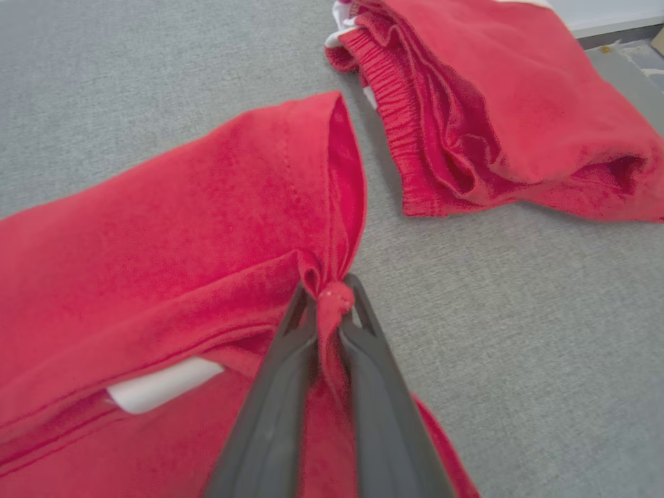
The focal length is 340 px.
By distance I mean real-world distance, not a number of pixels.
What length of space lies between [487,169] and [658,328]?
0.12 m

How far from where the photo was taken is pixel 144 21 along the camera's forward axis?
0.23 meters

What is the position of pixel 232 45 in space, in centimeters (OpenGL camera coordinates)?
(-6.2, 12.5, -21.8)

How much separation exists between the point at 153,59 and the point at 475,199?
203mm

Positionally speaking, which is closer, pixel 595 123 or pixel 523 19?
pixel 595 123

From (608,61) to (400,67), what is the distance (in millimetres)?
965

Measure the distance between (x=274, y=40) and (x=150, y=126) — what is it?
9.8 centimetres

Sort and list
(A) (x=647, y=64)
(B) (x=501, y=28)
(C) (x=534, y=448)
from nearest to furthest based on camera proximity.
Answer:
(C) (x=534, y=448), (B) (x=501, y=28), (A) (x=647, y=64)

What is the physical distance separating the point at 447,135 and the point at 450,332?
0.08 metres

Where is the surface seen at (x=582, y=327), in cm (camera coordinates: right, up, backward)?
(11.4, -3.5, -14.6)

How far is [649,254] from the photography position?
16.4 centimetres

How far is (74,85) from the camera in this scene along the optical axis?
199 millimetres

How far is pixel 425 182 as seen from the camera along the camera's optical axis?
148mm

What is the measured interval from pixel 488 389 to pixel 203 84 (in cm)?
21.6

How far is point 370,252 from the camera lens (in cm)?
15.6

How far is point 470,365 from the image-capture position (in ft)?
0.46

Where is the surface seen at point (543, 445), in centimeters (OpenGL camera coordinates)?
(8.7, -8.0, -12.8)

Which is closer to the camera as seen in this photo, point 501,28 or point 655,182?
point 655,182

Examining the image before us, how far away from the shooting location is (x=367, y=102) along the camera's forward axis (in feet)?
0.64

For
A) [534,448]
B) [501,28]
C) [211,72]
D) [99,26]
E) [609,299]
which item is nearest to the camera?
[534,448]

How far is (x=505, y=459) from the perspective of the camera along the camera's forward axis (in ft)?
0.42

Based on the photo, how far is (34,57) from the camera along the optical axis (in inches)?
8.43

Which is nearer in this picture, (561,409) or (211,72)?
(561,409)
